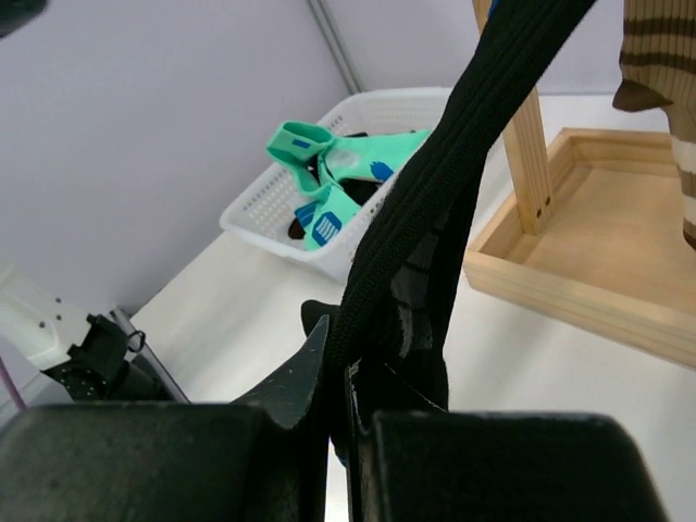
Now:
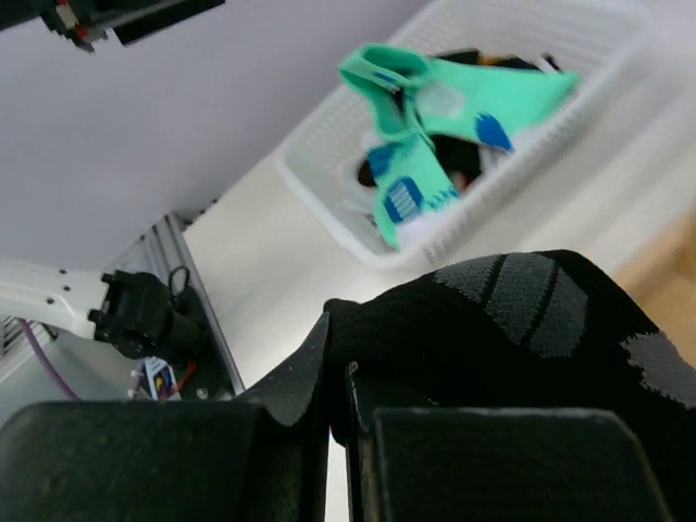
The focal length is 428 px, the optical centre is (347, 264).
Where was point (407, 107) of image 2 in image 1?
[320, 169]
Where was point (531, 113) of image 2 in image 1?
[406, 156]
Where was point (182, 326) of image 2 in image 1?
[136, 377]
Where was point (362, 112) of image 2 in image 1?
[287, 186]
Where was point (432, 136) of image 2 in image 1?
[341, 181]
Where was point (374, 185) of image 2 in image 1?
[303, 233]
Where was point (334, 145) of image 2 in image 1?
[267, 211]
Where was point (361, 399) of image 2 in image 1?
on the gripper
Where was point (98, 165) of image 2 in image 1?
[49, 261]
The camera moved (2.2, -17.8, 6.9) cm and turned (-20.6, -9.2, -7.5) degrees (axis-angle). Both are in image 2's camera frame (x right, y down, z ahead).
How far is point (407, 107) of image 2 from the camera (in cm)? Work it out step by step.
In image 1: (320, 169)
Lens distortion: small
Without the rotation = (320, 169) rotated by (20.6, 9.2, 7.5) degrees = (417, -15)
Shift in y = -15 - 107 = -122 px
Pixels from centre = -15 - 264 = -279 px
Depth = (focal length * move down - pixels from centre * move ahead) / shift = (428 * (-17.8) - (-279) * 6.9) / (-122) = (-7618.4 - (-1925.1)) / (-122) = -5693.3 / (-122) = 46.7 cm
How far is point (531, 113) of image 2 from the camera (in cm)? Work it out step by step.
In image 1: (406, 156)
Lens distortion: small
Without the rotation = (406, 156) rotated by (20.6, 9.2, 7.5) degrees = (525, -26)
Shift in y = -26 - 113 = -139 px
Pixels from centre = -26 - 264 = -290 px
Depth = (focal length * move down - pixels from centre * move ahead) / shift = (428 * (-17.8) - (-290) * 6.9) / (-139) = (-7618.4 - (-2001)) / (-139) = -5617.4 / (-139) = 40.4 cm
